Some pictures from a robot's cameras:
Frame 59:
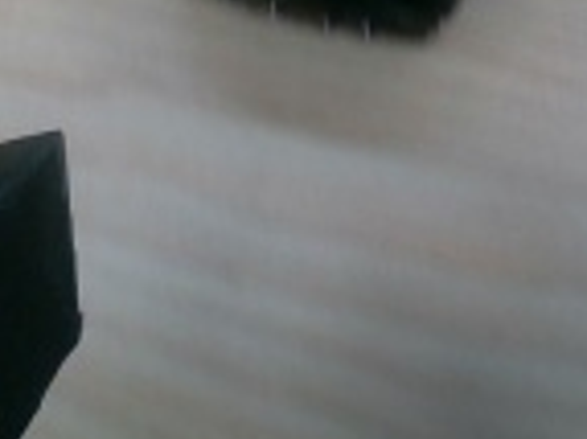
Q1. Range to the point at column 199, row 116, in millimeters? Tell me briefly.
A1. 176 mm from the camera.

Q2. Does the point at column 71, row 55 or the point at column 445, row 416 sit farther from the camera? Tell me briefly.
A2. That's the point at column 71, row 55.

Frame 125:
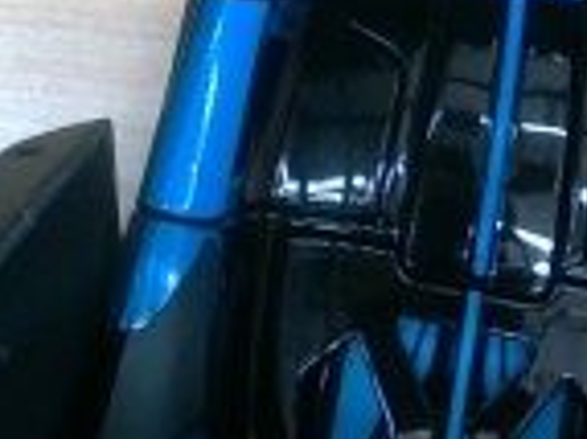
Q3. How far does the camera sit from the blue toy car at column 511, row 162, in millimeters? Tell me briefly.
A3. 76 mm from the camera.

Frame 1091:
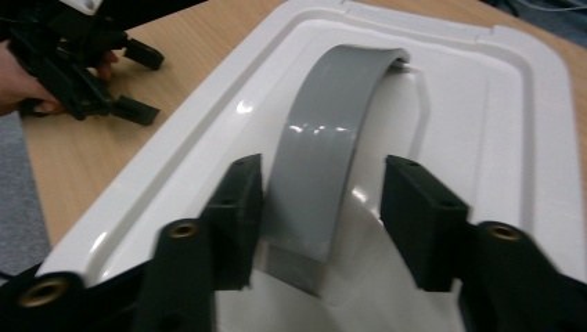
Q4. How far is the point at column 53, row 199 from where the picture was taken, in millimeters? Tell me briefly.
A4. The point at column 53, row 199 sits about 270 mm away.

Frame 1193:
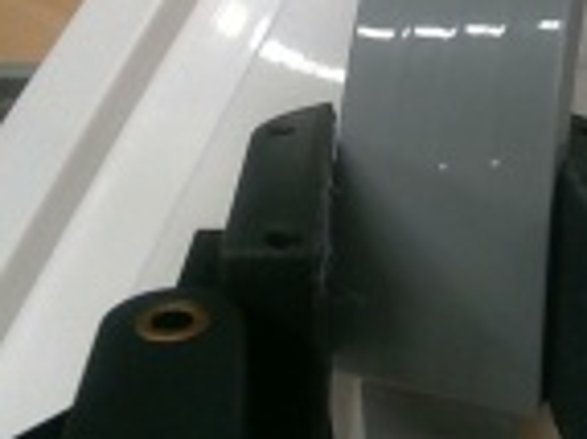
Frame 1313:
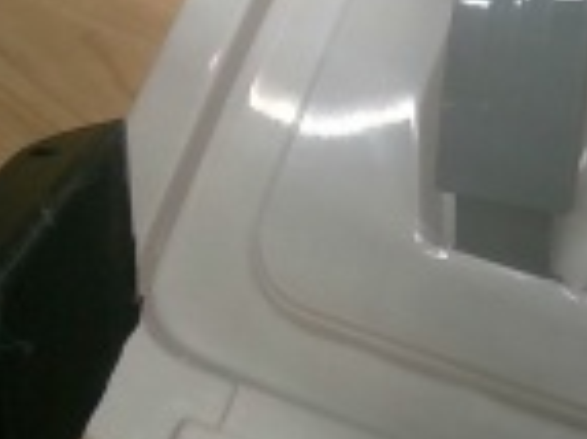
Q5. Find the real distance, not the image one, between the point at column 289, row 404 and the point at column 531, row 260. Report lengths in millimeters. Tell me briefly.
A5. About 51 mm, straight-line.

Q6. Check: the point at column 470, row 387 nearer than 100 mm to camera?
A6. No.

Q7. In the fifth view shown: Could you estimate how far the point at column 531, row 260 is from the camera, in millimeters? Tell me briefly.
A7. It's 159 mm away.

